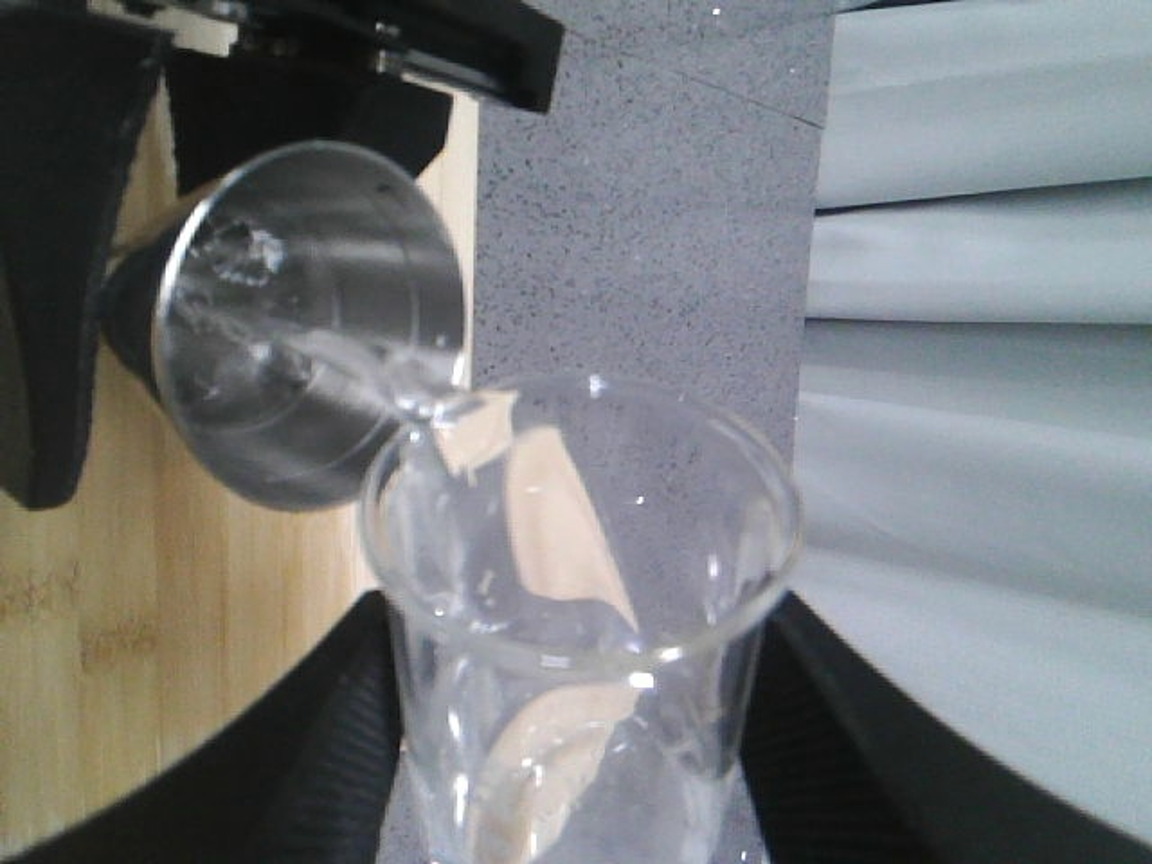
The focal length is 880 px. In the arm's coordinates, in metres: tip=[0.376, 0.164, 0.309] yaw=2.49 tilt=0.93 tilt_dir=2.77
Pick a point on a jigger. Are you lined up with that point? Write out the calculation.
Jigger: pixel (258, 310)
Where the gripper would land, going straight down: (587, 652)
Offset right in the image ≈ -0.014 m
Offset up in the image ≈ 0.046 m
Image right, in the arm's axes = (cos(yaw), sin(yaw)) = (cos(2.49), sin(2.49)) = (-0.795, 0.606)
Image up, in the arm's axes = (-sin(yaw), cos(yaw)) = (-0.606, -0.795)
Move = offset right · image right + offset up · image up = -0.014 · (-0.795, 0.606) + 0.046 · (-0.606, -0.795) = (-0.017, -0.045) m
Target = tip + move = (0.376, 0.164) + (-0.017, -0.045) = (0.359, 0.119) m
Distance to move = √((-0.017)² + (-0.045)²) = 0.048 m
Lined up (within 0.02 m)? 0.048 ≥ 0.02, so no
